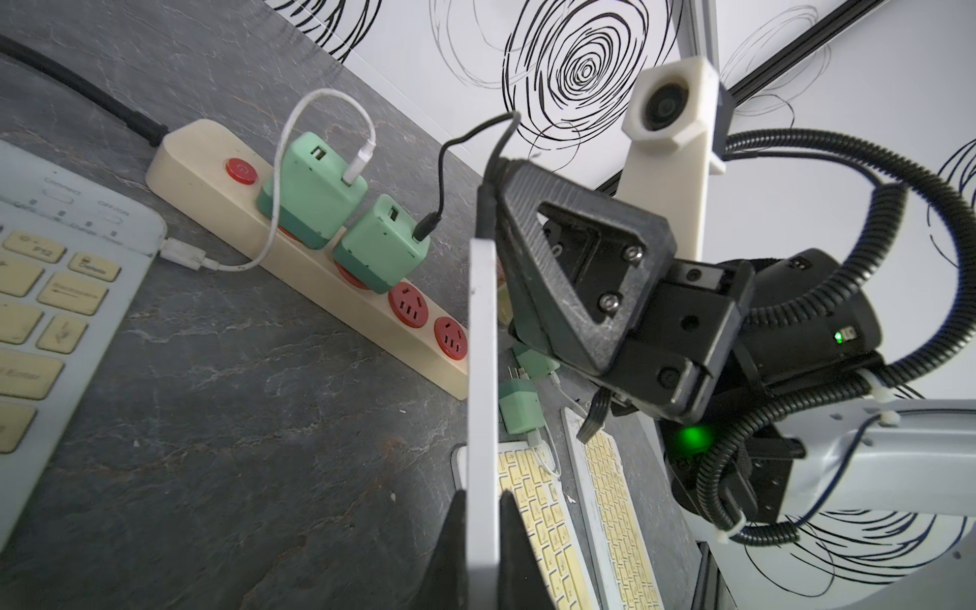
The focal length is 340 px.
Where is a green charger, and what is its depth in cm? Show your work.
Pixel: (382, 247)
Opposite edges: (355, 276), (411, 217)
Size in the image = √((411 - 355)² + (276 - 217)²) = 81 px
Actual size ≈ 4.9 cm
Depth = focal length × actual size / size in the image = 340 × 4.9 / 81 = 20.6 cm
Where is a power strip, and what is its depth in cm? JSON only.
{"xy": [194, 158], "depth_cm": 17.8}
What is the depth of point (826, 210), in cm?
63.5
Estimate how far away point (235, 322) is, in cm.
18.3
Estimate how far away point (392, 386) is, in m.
0.25
